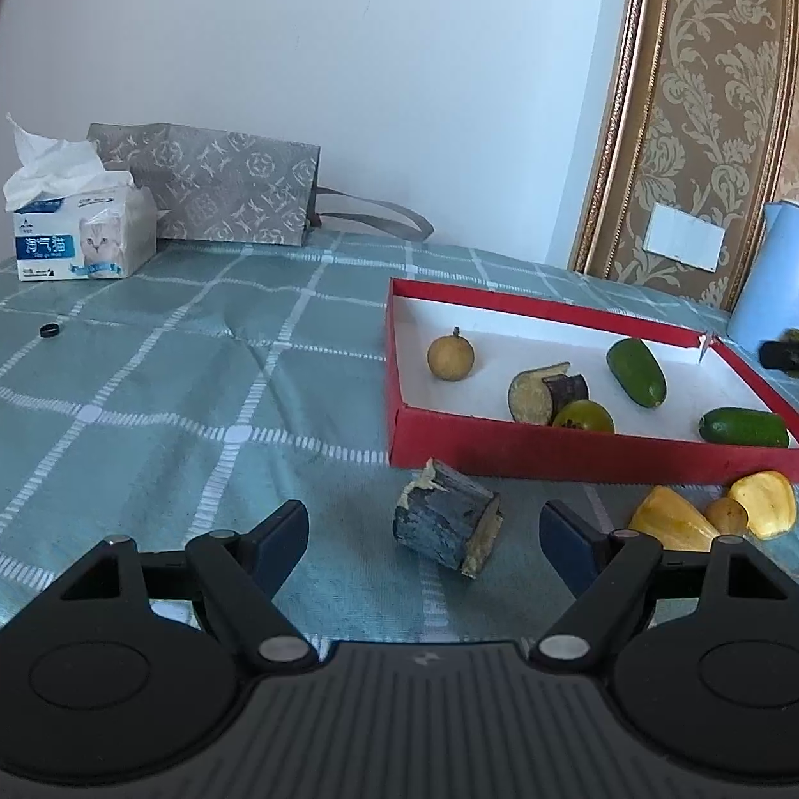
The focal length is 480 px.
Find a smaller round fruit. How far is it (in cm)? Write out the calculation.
Position in the image: (449, 356)
Endpoints: (430, 370), (471, 345)
Size in the image = √((471 − 430)² + (370 − 345)²) = 48 px
True size ≈ 2.9 cm
Depth = focal length × true size / size in the image = 480 × 2.9 / 48 = 29.0 cm
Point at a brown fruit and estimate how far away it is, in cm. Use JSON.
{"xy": [725, 515], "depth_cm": 20.0}
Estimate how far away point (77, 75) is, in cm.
56.0
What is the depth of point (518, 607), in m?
0.162
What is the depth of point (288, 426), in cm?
23.1
